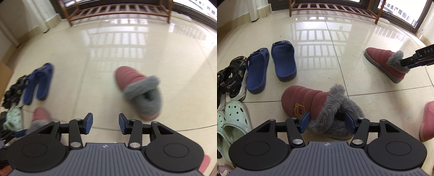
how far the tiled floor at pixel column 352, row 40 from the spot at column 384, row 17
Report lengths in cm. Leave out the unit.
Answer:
87.2
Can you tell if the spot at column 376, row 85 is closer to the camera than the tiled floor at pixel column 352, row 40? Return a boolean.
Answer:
true
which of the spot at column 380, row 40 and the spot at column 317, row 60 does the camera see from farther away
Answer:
spot at column 380, row 40
